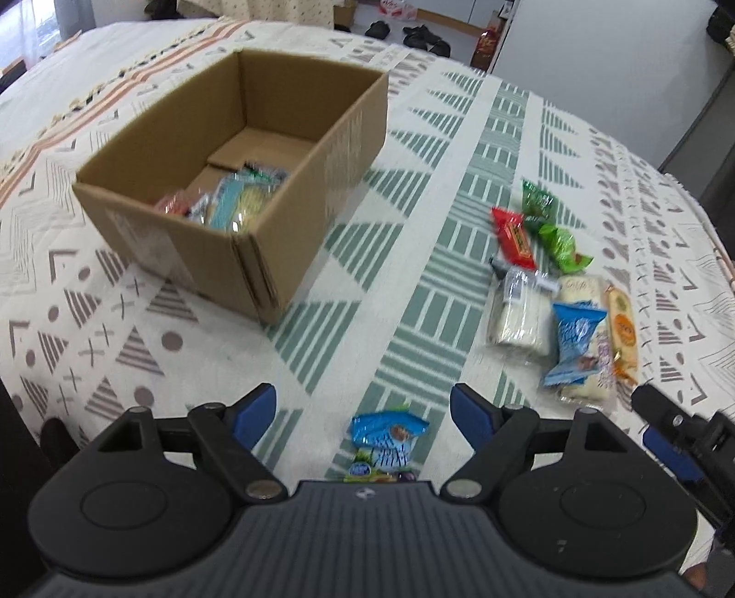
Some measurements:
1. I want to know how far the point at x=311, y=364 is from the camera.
21.5 cm from the camera.
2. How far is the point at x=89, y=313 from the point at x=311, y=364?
Around 18.9 cm.
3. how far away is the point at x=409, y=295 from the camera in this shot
The point at x=409, y=295 sits about 24.6 cm away.
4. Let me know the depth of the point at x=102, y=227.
17.4 cm from the camera.
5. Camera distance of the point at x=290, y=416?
19.9 cm, roughly.
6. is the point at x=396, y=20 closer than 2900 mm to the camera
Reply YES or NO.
YES
